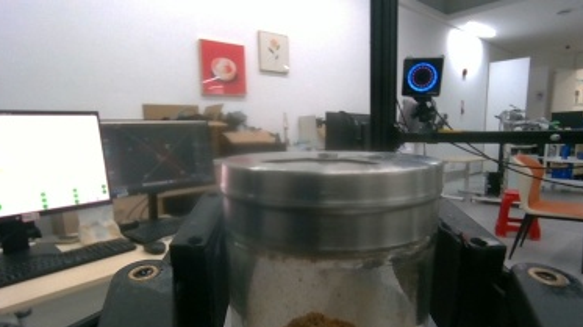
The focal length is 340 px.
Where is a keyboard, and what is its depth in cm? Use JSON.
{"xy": [55, 258], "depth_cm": 111.4}
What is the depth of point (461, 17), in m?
5.420
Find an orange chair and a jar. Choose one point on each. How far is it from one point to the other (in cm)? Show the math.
Orange chair: pixel (552, 204), depth ≈ 260.5 cm
Jar: pixel (329, 258), depth ≈ 6.3 cm
Difference across the image ≈ 206.1 cm
Depth difference = 260.5 − 6.3 = 254.2 cm
Distance = √(difference across the image² + depth difference²) = √(206.1² + 254.2²) = 327.3 cm
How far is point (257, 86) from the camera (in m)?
3.289
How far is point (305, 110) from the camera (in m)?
3.685
